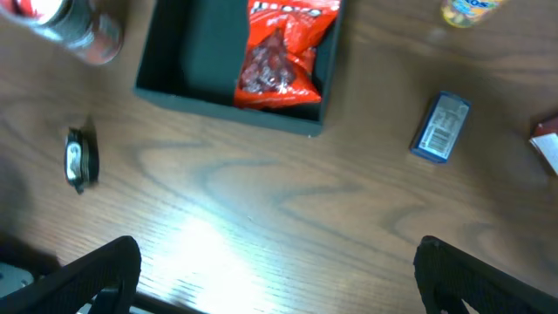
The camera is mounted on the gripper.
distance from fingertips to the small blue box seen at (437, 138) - 29.9 centimeters
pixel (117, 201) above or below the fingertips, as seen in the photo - above
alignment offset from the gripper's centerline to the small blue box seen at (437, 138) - right 18.3 centimeters; down 4.5 centimeters
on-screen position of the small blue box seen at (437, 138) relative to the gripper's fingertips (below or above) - above
